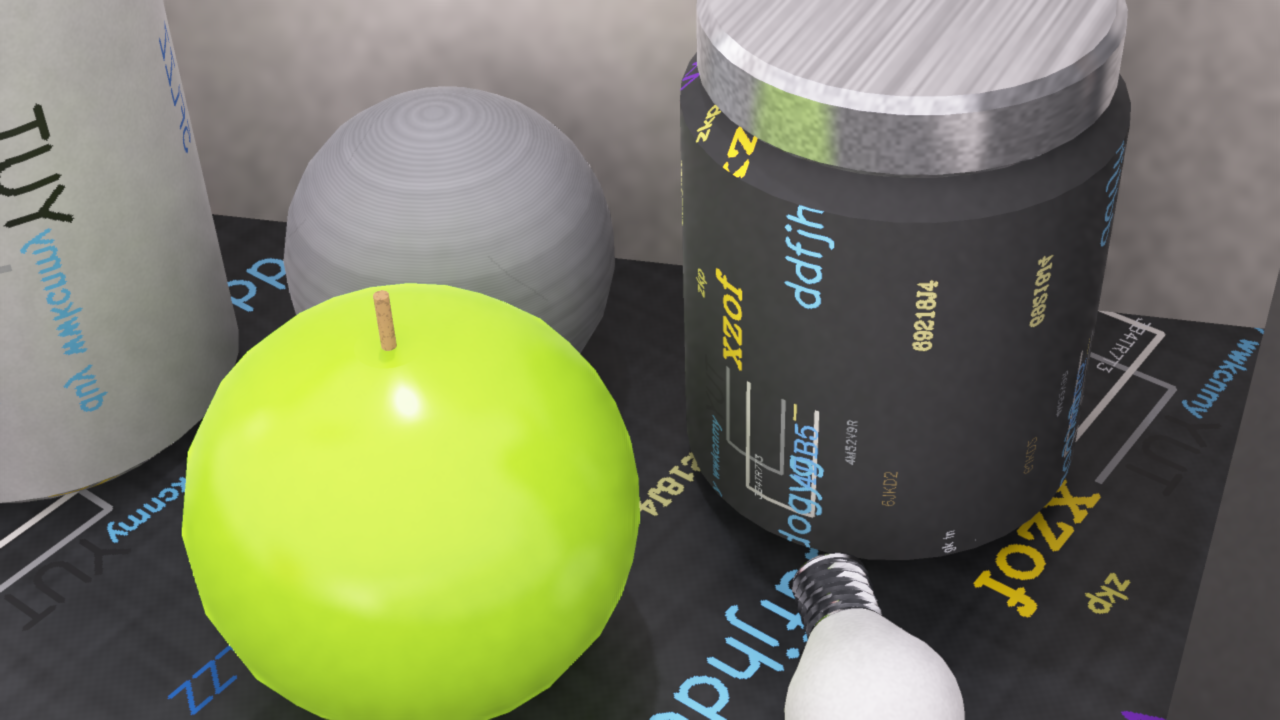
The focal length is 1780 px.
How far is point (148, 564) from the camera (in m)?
0.345
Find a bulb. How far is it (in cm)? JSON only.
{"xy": [861, 654], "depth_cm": 28.4}
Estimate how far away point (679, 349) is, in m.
0.389
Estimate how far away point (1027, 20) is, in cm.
28.9
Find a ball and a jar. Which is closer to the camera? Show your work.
Ball: at (454, 209), depth ≈ 33.0 cm
Jar: at (895, 259), depth ≈ 28.6 cm
Comparison: 28.6 < 33.0
Answer: jar
